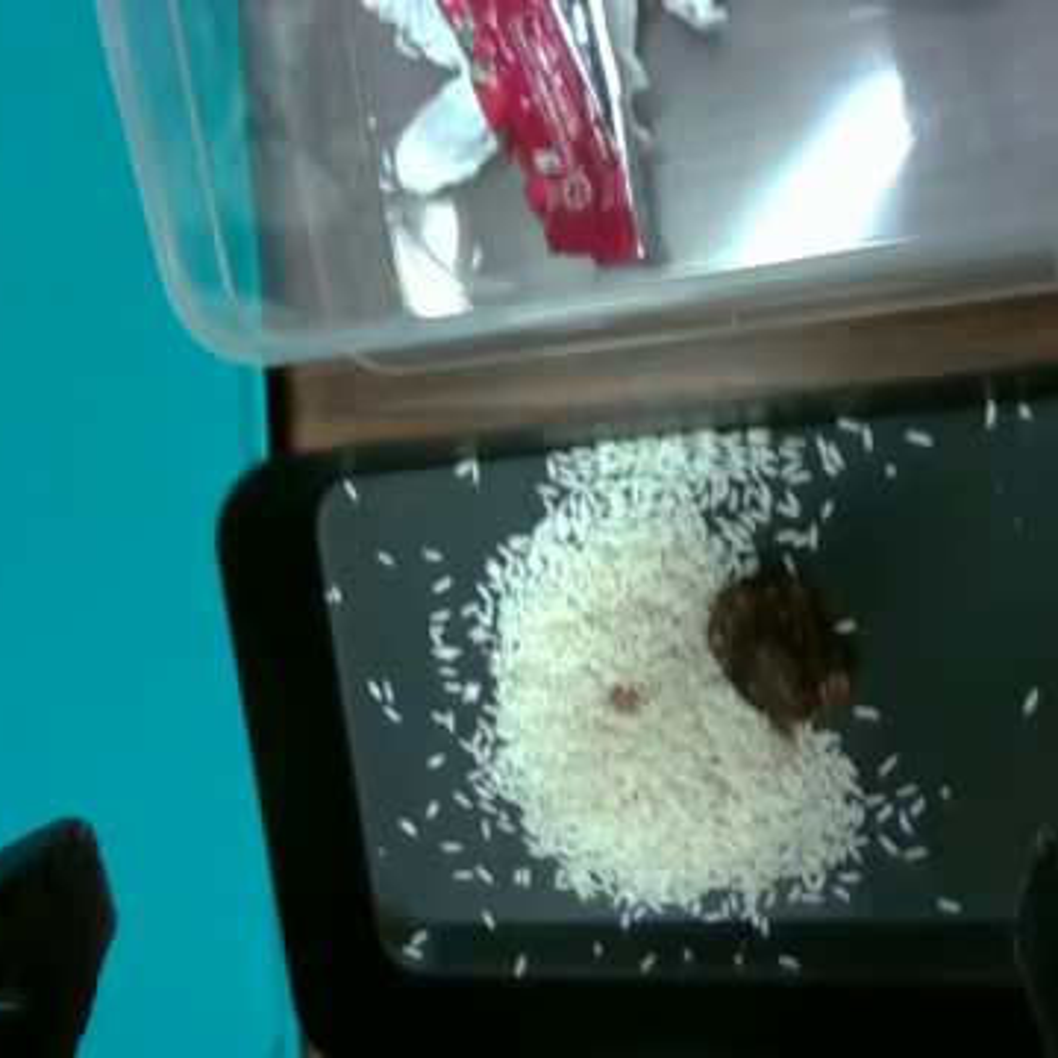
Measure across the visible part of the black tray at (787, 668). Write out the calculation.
Actual size ≈ 17.8 cm
Endpoints: (757, 403), (826, 995)
Size in the image = √((826 - 757)² + (995 - 403)²) = 596 px
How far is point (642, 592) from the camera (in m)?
0.279
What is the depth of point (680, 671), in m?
0.277
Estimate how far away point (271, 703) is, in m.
0.279
